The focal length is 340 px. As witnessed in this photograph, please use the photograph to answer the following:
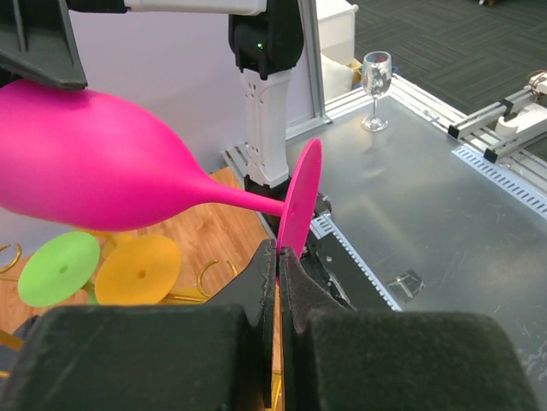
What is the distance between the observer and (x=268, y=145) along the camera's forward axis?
532 mm

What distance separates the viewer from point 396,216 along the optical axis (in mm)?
681

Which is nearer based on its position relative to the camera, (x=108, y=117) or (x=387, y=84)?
(x=108, y=117)

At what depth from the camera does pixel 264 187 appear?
23.01 inches

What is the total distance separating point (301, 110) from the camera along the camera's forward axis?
0.930m

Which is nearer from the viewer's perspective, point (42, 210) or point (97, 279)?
point (42, 210)

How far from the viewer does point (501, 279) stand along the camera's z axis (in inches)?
21.94

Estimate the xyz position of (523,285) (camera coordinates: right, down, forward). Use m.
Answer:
(0.404, 0.127, 0.545)

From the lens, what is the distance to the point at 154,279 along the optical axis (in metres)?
0.274

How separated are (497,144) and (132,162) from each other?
0.787 meters

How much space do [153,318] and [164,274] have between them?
258 millimetres

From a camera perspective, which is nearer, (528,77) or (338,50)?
(338,50)

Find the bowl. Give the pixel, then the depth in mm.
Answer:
(86,163), 162 mm

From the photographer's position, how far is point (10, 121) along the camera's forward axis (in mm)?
159

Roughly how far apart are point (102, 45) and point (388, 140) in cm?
66.2

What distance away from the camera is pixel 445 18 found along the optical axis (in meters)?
2.997

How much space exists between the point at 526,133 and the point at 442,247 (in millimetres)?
361

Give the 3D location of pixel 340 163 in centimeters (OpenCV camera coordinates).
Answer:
(15.0, -10.8, 81.0)
